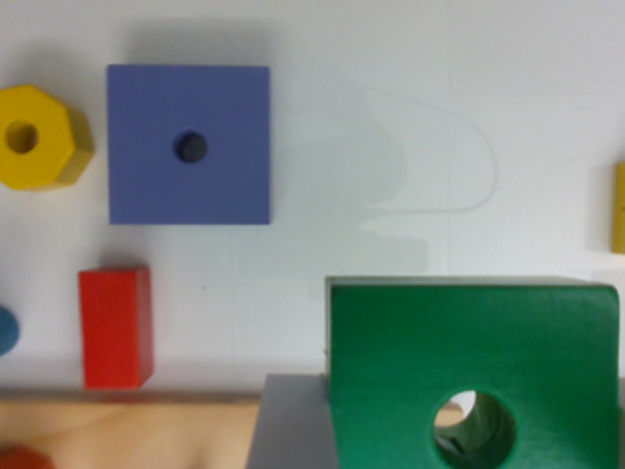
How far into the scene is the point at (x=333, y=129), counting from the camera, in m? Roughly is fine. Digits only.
0.33

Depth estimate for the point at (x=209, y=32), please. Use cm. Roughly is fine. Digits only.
32

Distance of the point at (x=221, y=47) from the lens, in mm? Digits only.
324

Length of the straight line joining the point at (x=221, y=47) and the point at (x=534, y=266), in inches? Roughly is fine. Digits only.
8

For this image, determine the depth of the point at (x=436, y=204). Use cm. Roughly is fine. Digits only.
33

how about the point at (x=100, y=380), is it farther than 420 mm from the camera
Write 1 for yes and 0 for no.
0

